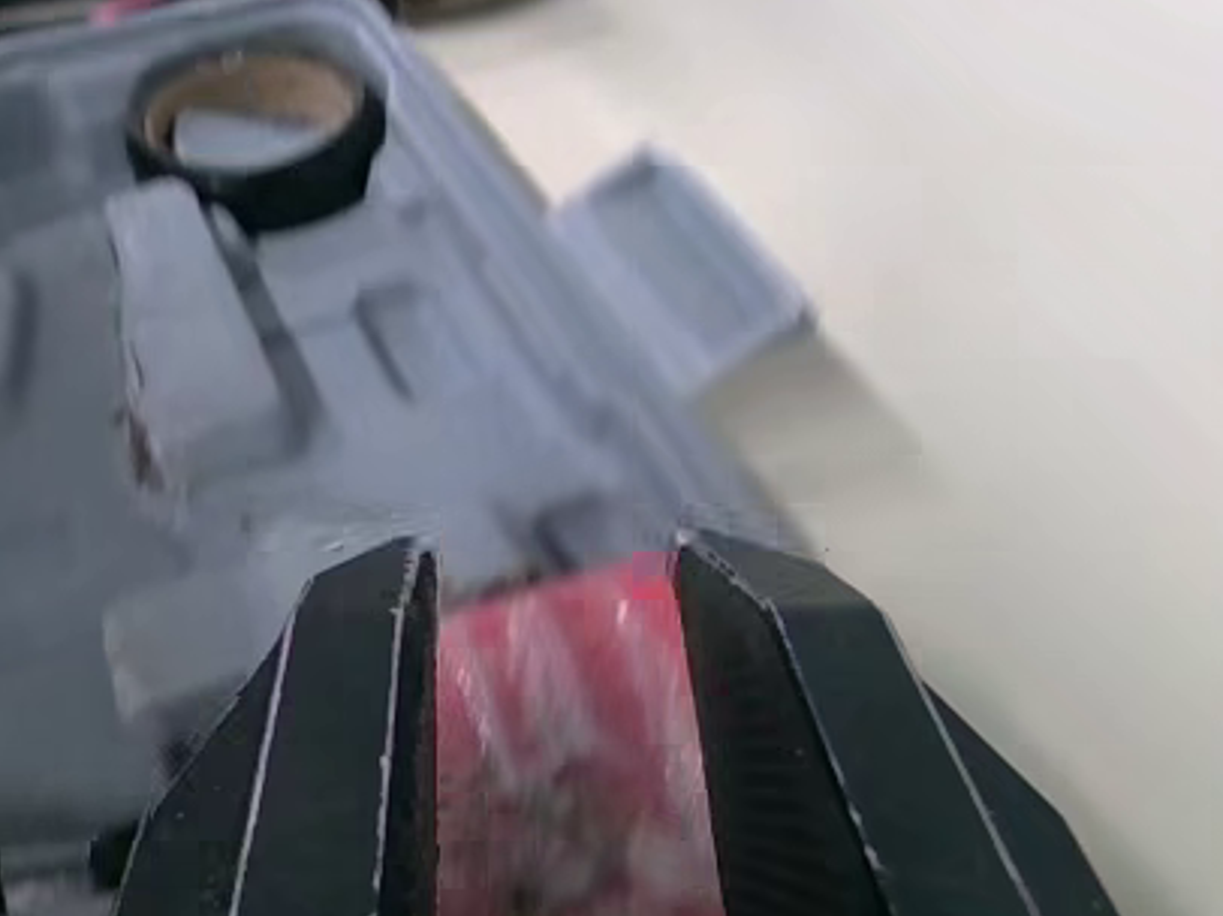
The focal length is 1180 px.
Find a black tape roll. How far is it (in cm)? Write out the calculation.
Position in the image: (302, 88)
Edge pixels: (128, 143), (381, 143)
Span in pixels = 381 - 128 = 253 px
True span ~ 4.1 cm
Distance from the camera = focal length * true span / span in pixels = 1180 * 4.1 / 253 = 19.1 cm
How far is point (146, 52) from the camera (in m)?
0.204
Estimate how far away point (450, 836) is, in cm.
10.7
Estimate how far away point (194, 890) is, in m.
0.061
